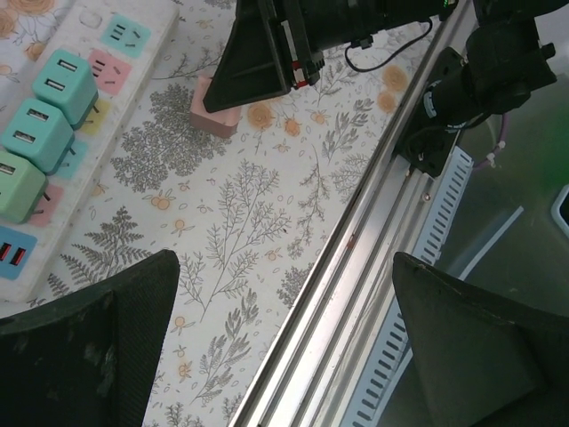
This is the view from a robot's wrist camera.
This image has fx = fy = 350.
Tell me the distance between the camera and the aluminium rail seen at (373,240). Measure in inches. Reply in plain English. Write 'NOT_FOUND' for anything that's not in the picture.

I'd estimate 15.9 in.

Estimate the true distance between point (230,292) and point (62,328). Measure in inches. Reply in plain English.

Estimated: 10.6 in.

